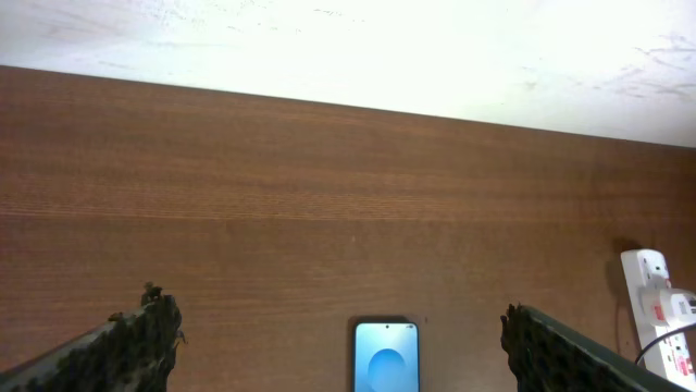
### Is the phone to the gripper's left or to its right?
right

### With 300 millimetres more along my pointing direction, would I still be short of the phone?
no

